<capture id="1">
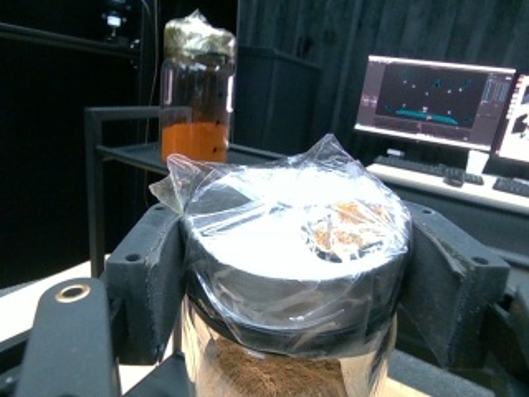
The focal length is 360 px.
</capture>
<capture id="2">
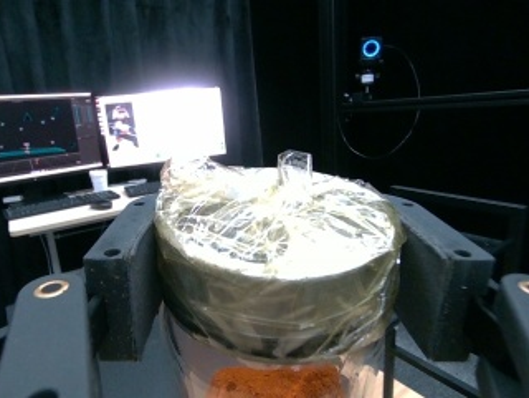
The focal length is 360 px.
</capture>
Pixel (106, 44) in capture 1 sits 1.29 m from the camera.
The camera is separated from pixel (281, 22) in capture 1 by 2.28 m.
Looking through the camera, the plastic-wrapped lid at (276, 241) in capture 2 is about 0.07 m away.
